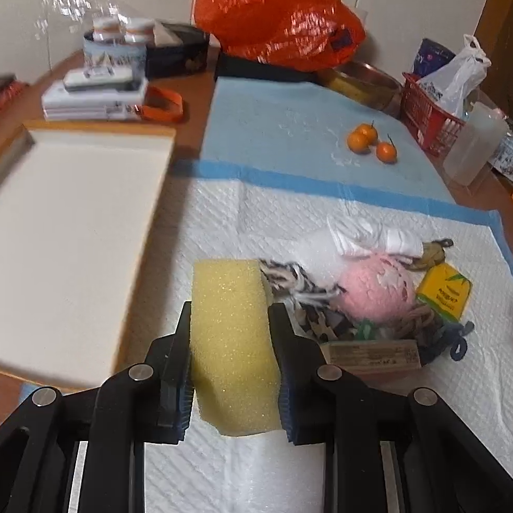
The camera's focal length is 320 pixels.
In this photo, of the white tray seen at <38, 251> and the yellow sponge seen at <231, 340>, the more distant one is the white tray.
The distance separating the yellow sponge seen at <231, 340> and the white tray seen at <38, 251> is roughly 23 centimetres.
